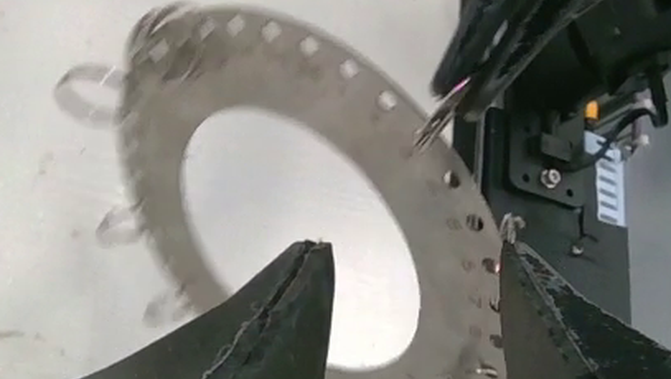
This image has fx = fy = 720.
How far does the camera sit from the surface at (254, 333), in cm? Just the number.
9.5
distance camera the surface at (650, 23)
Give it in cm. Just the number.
40.5
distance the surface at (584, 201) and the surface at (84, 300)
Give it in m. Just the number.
0.345
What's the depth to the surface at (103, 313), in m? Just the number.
0.369
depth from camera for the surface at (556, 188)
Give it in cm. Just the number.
50.5
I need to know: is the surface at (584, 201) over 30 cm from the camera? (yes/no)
Yes
